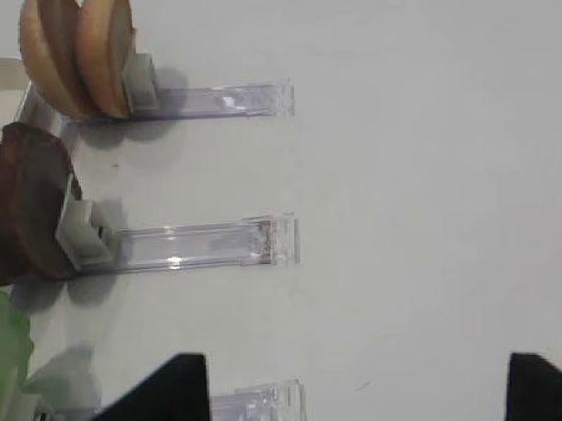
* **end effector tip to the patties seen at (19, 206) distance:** 0.238 meters
